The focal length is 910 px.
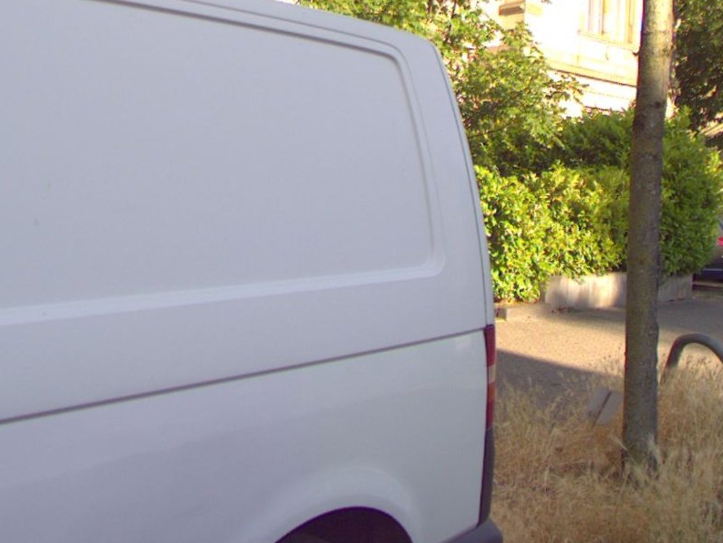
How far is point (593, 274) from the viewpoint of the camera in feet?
41.1

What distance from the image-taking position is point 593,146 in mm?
14543

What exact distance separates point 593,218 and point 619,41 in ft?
44.5

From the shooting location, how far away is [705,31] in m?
27.0

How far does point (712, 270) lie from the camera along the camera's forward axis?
16260 mm

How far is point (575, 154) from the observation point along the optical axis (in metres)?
14.4

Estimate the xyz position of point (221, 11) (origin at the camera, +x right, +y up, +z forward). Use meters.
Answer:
(-0.30, 0.53, 1.87)

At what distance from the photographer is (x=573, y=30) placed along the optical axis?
22.6 meters

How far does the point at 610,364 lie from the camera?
27.8ft

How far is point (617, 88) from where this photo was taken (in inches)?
954

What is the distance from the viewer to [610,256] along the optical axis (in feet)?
41.0

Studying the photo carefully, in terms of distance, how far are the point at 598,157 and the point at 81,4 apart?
1361 cm

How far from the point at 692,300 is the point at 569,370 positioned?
6.38 m

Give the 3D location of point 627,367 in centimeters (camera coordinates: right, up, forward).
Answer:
(231, -79, 834)

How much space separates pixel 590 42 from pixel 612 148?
9949 millimetres

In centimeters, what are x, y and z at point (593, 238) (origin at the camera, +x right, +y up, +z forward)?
(302, 43, 1235)
